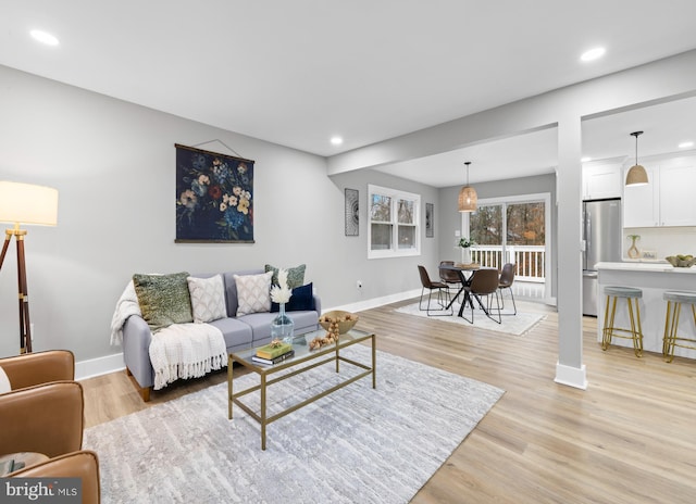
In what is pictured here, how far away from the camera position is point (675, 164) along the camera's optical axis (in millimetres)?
4602

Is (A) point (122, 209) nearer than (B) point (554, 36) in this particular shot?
No

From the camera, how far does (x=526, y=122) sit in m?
2.92

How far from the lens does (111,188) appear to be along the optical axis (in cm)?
298

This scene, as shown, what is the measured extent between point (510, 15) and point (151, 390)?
377 centimetres

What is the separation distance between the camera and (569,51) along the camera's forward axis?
2.25 m

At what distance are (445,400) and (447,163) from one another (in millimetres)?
4159

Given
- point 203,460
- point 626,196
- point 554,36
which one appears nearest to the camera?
point 203,460

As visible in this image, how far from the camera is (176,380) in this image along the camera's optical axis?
9.13 feet

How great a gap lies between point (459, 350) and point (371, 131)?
9.16 feet

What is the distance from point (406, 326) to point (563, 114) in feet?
10.1

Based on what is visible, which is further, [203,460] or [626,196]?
[626,196]

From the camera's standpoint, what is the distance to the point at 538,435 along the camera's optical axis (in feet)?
6.56

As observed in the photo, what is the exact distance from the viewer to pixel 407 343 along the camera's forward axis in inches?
148

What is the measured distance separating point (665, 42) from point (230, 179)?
3983 mm

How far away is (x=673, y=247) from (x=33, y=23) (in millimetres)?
7695

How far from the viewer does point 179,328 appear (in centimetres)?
275

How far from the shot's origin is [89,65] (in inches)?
96.1

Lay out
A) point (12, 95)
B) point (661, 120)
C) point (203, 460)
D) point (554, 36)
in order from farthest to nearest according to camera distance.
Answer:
1. point (661, 120)
2. point (12, 95)
3. point (554, 36)
4. point (203, 460)

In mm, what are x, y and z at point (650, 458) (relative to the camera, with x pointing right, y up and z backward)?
(1717, -1175, -1773)

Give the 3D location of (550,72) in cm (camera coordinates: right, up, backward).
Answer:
(162, 144, -251)

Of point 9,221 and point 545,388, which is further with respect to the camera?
point 545,388

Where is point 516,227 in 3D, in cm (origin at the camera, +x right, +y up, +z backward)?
(363, 53, -676)
